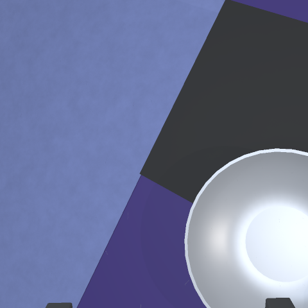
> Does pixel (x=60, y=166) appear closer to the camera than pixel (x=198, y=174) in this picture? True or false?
False.
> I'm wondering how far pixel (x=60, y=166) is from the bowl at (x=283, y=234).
Approx. 4.5 ft.
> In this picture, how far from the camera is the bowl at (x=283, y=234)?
Approx. 1.3 ft.
